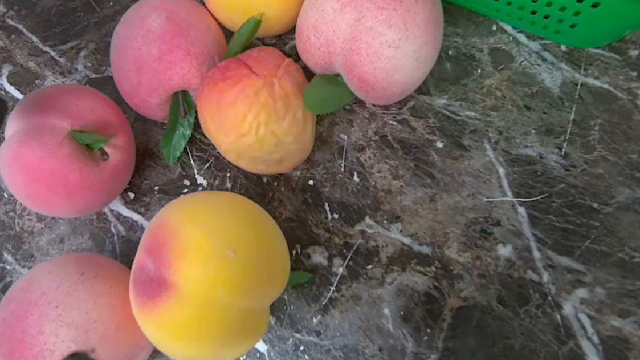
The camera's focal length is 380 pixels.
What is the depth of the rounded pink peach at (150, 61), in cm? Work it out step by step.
Physical span: about 7.2 cm
Edges: (120, 92), (205, 7)
Apparent span = sqrt((205 - 120)^2 + (92 - 7)^2) = 120 px
Distance = focal length * physical span / apparent span = 380 * 7.2 / 120 = 22.8 cm
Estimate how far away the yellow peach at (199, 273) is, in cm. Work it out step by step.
Physical span: about 7.0 cm
Edges: (139, 246), (270, 305)
Apparent span = sqrt((270 - 139)^2 + (305 - 246)^2) = 144 px
Distance = focal length * physical span / apparent span = 380 * 7.0 / 144 = 18.5 cm
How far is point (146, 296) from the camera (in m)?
0.180
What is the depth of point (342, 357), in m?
0.223
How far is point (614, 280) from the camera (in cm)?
21.1
